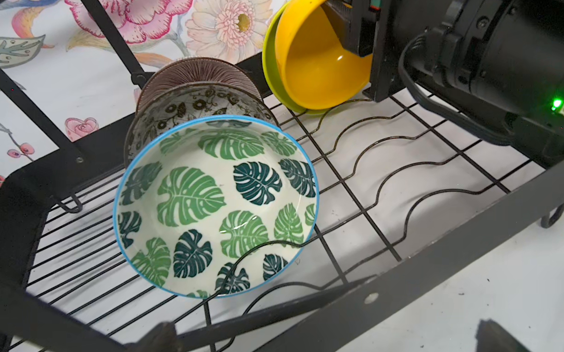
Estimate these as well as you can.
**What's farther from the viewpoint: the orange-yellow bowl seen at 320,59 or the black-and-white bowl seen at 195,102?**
orange-yellow bowl

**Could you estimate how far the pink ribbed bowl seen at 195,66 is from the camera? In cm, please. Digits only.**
26.9

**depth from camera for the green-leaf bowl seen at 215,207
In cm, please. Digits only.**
25.0

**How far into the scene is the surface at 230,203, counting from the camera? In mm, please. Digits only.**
252

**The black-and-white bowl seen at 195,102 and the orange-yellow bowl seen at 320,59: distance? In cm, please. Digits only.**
12.5

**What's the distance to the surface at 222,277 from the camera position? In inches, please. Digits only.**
9.2

